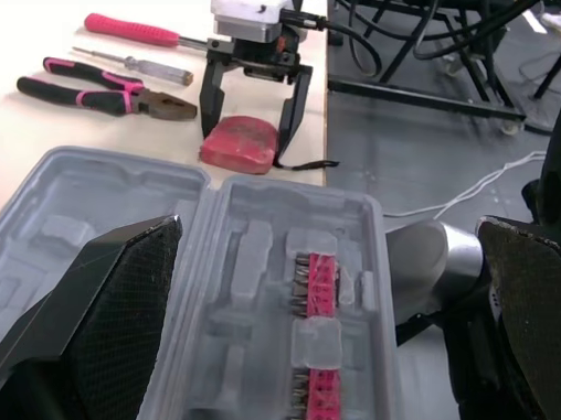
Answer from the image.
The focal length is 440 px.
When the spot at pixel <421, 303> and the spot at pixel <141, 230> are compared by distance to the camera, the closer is the spot at pixel <141, 230>.
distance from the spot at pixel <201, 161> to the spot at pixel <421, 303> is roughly 0.241 metres
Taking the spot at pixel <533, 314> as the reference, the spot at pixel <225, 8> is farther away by 0.203 metres.
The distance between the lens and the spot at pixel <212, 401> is 0.224 metres.
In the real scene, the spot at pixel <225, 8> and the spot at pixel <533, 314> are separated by 0.268 metres, point to point.
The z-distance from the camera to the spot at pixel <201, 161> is 0.356 metres.
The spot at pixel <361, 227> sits 0.323 metres from the camera.
